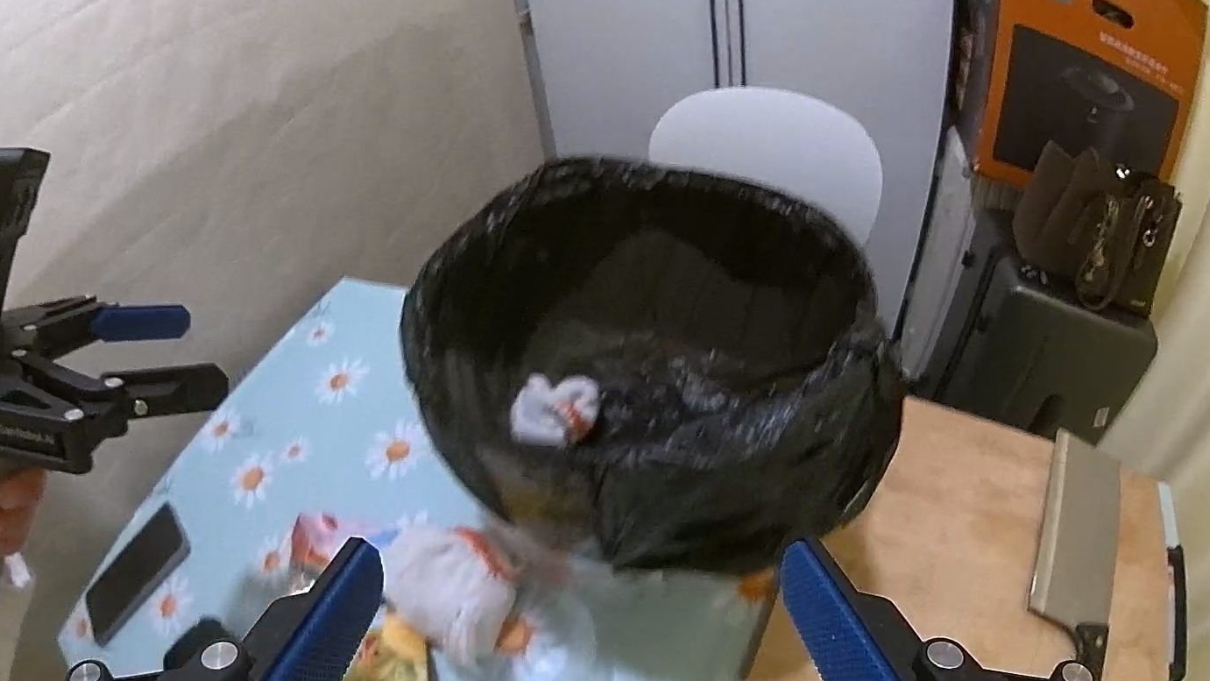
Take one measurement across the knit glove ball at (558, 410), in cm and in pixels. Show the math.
Physical size ≈ 6.1 cm
Edges: (511, 409), (597, 412)
Size in the image = √((597 - 511)² + (412 - 409)²) = 86 px
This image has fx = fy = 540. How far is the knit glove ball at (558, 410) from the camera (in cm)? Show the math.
Distance = focal length · physical size / size in the image = 540 · 6.1 / 86 = 38.3 cm
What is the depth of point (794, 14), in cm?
85.6
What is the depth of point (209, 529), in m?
0.413
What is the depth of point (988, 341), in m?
0.695
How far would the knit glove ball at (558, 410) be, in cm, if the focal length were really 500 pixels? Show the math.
Distance = focal length · physical size / size in the image = 500 · 6.1 / 86 = 35.5 cm
